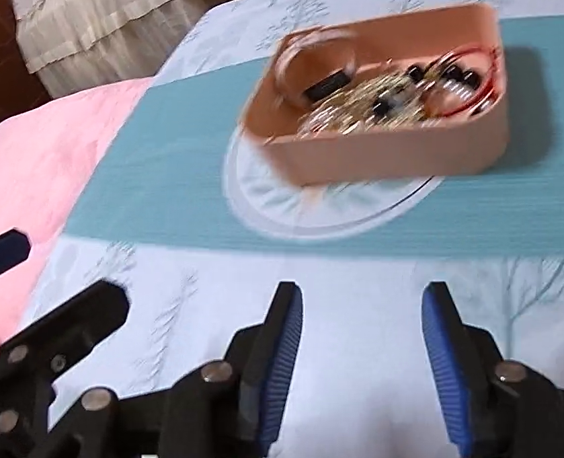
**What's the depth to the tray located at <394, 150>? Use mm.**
Approximately 227 mm

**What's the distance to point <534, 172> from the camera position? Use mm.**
Approximately 205 mm

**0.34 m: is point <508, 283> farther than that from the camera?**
No

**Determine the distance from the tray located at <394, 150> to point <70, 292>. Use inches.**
Approximately 12.9 in

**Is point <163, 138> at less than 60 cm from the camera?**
Yes

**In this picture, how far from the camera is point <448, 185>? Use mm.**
Approximately 231 mm

